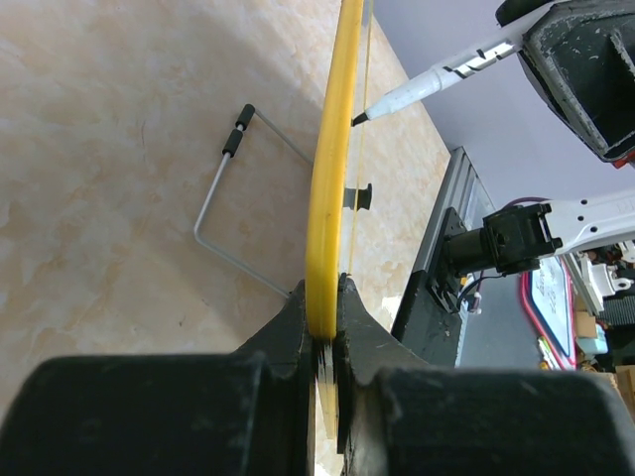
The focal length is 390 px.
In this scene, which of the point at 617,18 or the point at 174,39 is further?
the point at 174,39

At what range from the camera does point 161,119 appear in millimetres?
285

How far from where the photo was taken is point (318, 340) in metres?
0.092

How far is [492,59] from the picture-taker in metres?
0.141

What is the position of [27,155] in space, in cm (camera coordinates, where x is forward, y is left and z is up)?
(21.4, 16.5, 4.7)

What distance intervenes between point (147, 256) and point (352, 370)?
0.712 feet

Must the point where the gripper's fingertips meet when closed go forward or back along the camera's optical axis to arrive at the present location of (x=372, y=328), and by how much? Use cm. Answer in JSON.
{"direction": "back", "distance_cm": 5.2}

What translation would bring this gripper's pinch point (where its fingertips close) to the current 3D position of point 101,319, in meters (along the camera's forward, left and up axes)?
(0.071, 0.128, -0.027)

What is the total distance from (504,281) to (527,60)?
2.351 ft

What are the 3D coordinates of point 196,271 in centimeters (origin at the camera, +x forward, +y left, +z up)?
(27.4, 8.9, -2.3)

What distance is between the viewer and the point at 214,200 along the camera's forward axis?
302 mm

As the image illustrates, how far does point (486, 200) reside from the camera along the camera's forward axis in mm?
826

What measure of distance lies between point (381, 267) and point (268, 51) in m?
0.269

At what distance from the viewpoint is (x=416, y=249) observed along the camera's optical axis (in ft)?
1.767

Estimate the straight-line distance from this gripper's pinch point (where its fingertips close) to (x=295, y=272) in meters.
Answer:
0.200

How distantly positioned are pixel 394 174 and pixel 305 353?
492 mm

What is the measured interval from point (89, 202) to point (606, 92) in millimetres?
270

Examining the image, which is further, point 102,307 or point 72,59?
point 72,59

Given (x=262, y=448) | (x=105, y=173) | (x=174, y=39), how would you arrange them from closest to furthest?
(x=262, y=448), (x=105, y=173), (x=174, y=39)

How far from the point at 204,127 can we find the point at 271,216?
0.092 meters

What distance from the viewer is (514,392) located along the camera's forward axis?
0.033 metres

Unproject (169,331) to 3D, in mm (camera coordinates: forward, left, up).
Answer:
(248, 98, -60)

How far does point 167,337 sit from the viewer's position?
24.6 cm

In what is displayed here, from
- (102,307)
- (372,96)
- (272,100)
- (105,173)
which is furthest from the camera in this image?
(372,96)

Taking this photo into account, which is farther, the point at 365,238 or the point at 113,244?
the point at 365,238

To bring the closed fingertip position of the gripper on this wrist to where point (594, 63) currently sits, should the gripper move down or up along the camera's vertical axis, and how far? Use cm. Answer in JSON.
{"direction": "up", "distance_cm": 8.6}

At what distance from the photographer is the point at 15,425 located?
31 millimetres
